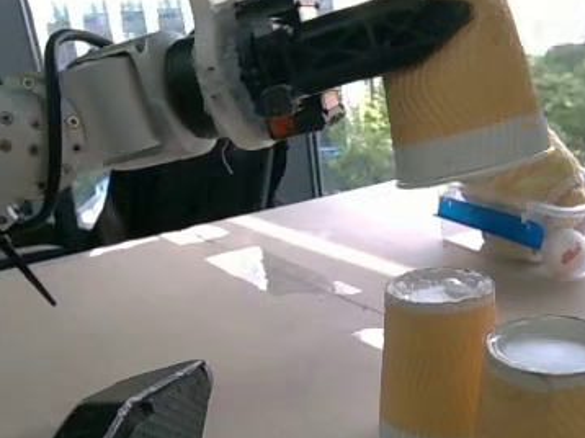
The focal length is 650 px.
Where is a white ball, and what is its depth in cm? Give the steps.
Position in the image: (566, 254)
Edges: (565, 229), (565, 275)
Size in the image = 275 - 229 = 46 px
Physical size: about 3.8 cm
Depth = focal length * physical size / size in the image = 650 * 3.8 / 46 = 53.7 cm
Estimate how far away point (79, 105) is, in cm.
31.1
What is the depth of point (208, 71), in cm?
29.3
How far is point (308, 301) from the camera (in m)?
0.55
